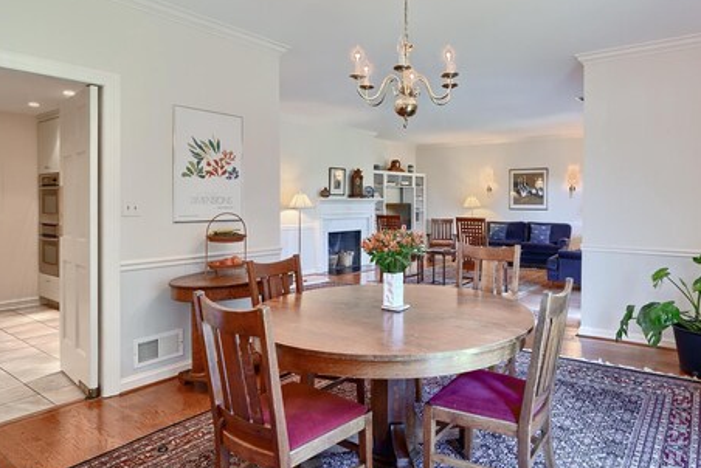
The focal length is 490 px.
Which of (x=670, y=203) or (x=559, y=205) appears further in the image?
(x=559, y=205)

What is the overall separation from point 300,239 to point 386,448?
5.67 meters

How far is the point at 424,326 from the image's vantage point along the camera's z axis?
6.82 ft

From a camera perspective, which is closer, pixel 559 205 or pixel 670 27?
pixel 670 27

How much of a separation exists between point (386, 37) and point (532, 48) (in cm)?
126

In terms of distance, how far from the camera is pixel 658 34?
3460 millimetres

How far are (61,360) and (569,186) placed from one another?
8195 mm

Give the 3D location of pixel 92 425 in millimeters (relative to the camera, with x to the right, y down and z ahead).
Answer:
(-1400, 1041, 2958)

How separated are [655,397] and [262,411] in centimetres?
250

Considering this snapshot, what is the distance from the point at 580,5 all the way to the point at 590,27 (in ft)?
1.52

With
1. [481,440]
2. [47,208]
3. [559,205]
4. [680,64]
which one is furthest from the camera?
[559,205]

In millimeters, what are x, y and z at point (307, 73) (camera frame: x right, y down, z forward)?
(-425, -1653, 4953)

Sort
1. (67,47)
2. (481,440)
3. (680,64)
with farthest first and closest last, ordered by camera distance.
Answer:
1. (680,64)
2. (67,47)
3. (481,440)

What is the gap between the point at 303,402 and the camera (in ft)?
6.60

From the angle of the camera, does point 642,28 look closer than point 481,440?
No

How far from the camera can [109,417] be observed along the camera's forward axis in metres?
3.06

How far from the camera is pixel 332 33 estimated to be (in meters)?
3.76

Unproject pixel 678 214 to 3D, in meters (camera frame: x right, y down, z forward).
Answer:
(2.69, -0.15, 3.70)

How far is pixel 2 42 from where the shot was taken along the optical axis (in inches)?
110

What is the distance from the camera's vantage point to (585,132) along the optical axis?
13.6 feet

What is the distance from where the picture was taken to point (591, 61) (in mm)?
4007

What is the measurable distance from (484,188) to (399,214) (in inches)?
74.5

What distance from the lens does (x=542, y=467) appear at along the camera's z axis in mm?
2264
